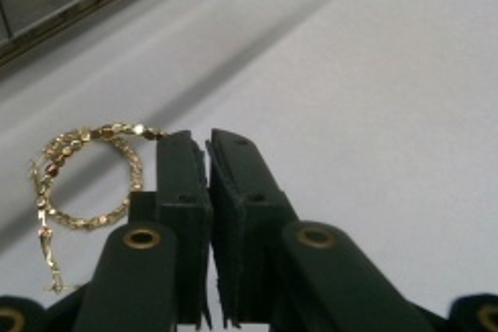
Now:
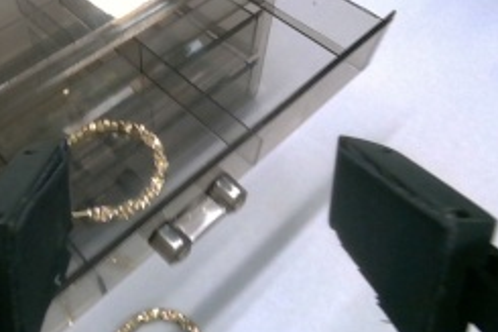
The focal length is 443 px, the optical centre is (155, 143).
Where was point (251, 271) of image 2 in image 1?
[192, 99]
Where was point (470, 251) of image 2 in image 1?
on the gripper
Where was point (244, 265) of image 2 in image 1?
[186, 94]
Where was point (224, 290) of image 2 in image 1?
[163, 115]
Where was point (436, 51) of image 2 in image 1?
out of view
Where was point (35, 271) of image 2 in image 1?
on the gripper
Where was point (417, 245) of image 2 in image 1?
on the gripper
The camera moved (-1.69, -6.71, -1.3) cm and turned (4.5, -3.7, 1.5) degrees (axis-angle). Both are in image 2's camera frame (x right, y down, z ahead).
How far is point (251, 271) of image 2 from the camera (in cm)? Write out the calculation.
Same point in image 1: (192, 99)
Lens distortion: small
Without the rotation = (192, 99) rotated by (-4.5, 3.7, -1.5) degrees = (220, 132)
Parallax in y = 132 - 271 = -139 px
Pixels from centre = 132 - 143 = -11 px
Depth = (focal length * move down - pixels from centre * move ahead) / parallax = (443 * (-6.71) - (-11) * (-1.3)) / (-139) = (-2972.53 - 14.3) / (-139) = -2986.83 / (-139) = 21.5 cm
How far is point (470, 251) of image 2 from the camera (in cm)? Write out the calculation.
Same point in image 1: it moves with the camera, so can't triangulate
Depth ~ 6.8 cm
